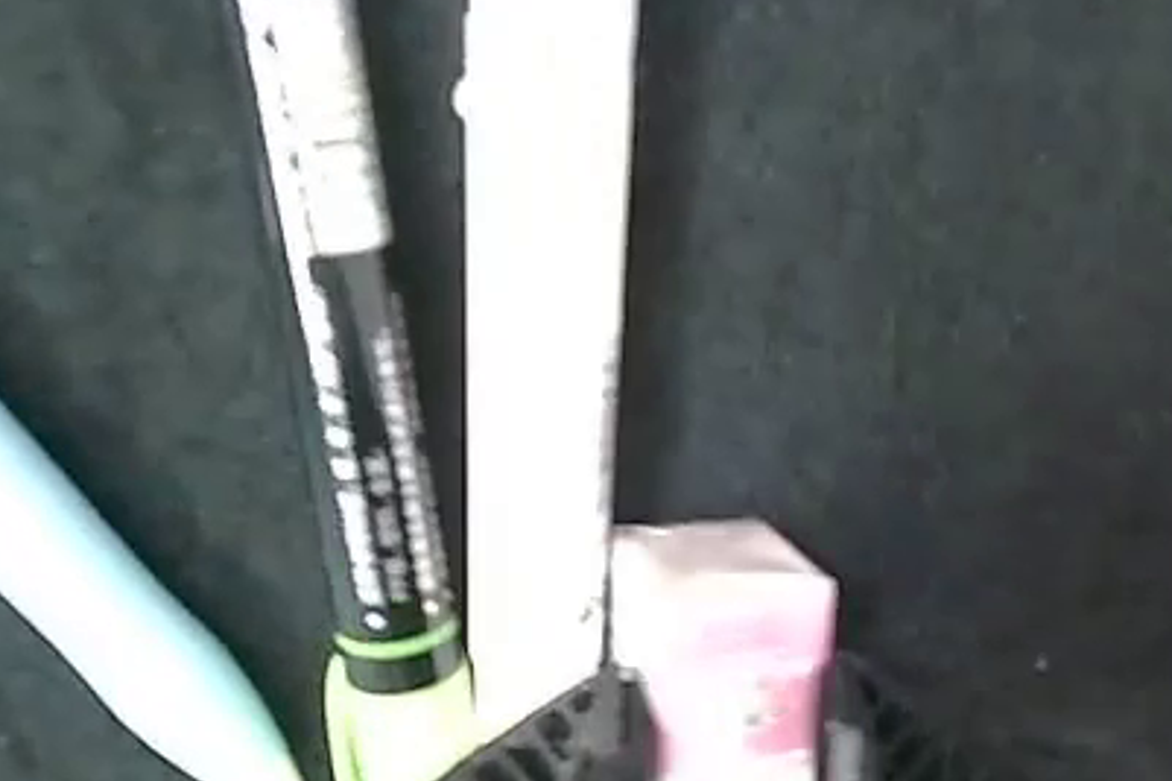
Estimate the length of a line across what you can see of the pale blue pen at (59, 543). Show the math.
True size ≈ 1.1 cm
Edge pixels: (3, 595), (94, 512)
Size in pixels = √((94 − 3)² + (595 − 512)²) = 123 px
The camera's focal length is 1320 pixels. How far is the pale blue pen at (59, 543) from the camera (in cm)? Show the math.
Distance from the camera = focal length × true size / size in pixels = 1320 × 1.1 / 123 = 11.8 cm
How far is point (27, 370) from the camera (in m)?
0.117
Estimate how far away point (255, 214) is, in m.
0.110
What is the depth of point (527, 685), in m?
0.125
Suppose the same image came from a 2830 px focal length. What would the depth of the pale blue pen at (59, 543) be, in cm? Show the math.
Distance from the camera = focal length × true size / size in pixels = 2830 × 1.1 / 123 = 25.3 cm
